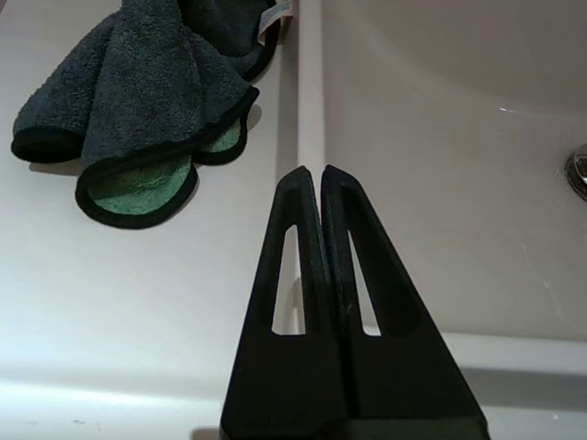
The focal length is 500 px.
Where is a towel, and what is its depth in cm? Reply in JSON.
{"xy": [148, 76], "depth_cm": 29.6}
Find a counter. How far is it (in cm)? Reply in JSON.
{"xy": [9, 292], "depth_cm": 27.9}
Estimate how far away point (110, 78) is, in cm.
29.0
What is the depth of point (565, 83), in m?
0.469
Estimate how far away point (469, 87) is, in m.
0.479
